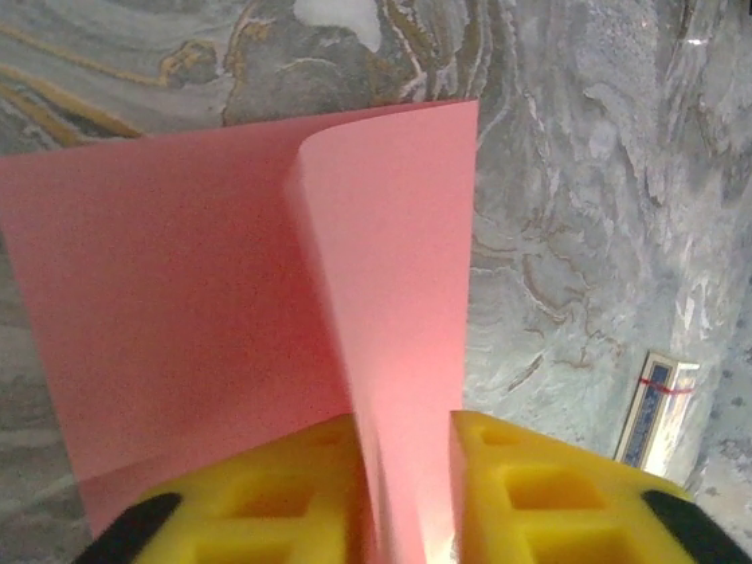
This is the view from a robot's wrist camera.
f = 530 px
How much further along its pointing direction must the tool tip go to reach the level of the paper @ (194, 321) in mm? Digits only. 6
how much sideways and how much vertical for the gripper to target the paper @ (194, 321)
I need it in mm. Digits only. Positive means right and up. -37, 21
